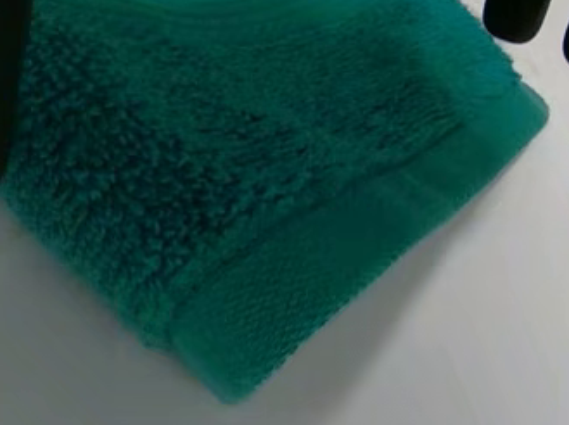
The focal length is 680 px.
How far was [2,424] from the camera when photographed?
0.399 feet

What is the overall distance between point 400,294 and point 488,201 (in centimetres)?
5.5

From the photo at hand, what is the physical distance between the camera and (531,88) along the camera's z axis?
0.257m

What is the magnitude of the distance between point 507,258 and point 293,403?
0.092 metres

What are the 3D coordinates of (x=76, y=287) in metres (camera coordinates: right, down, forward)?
(-0.040, 0.014, 0.136)

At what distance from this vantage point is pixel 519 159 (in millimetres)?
232

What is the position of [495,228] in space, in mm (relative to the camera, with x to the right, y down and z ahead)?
(65, 5, 208)

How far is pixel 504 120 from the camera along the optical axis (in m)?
0.229

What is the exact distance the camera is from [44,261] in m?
0.136

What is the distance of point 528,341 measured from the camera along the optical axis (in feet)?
0.627

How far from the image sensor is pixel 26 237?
0.447 feet

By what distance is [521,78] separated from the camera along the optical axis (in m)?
0.254

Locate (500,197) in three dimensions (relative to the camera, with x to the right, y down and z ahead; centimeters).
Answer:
(7.0, -0.5, 21.6)

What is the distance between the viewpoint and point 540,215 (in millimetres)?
223
